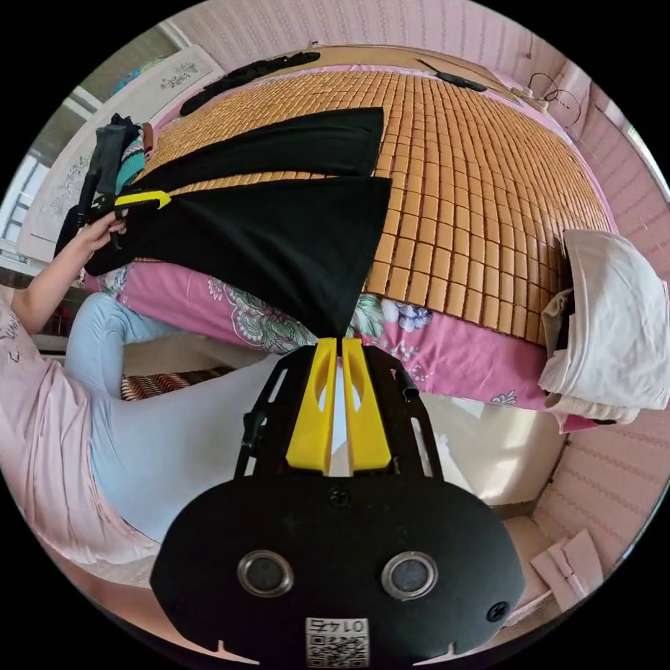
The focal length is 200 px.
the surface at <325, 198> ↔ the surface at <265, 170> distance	0.136 meters.
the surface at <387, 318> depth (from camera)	0.198 meters.
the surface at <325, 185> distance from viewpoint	0.206 meters.
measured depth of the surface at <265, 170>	0.237 meters.
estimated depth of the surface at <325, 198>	0.204 meters.
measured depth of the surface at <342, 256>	0.196 meters.
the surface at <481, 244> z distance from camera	0.182 meters.
